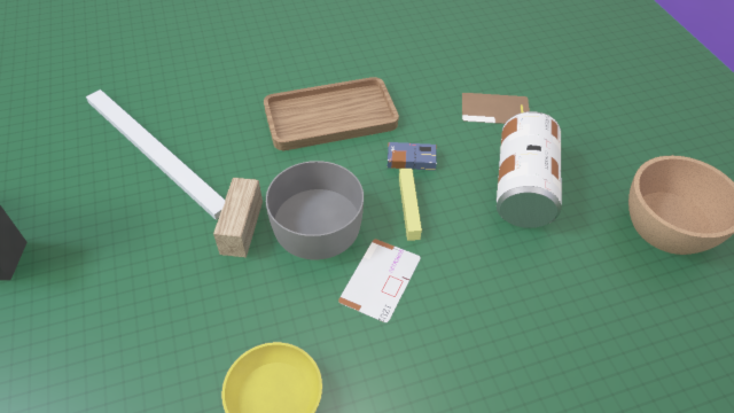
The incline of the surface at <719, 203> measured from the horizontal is 75°.
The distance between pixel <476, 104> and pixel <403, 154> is 5.7 inches.
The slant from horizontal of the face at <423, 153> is 0°.
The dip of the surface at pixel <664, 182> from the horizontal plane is 69°.
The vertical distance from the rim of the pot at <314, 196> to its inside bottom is 1.7 inches.
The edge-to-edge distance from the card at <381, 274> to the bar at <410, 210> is 0.5 inches.
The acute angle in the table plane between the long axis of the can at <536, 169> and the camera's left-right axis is 79°.
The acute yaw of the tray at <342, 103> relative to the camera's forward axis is 73°.
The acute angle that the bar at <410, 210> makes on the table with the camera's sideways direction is 86°.
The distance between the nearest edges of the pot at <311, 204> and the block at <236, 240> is 0.6 inches.
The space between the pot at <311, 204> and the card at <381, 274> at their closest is 0.7 inches.
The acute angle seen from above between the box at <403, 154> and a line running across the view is 3°.
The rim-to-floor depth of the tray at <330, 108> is 0.4 inches.
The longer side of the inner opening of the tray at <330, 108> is 5.8 inches.
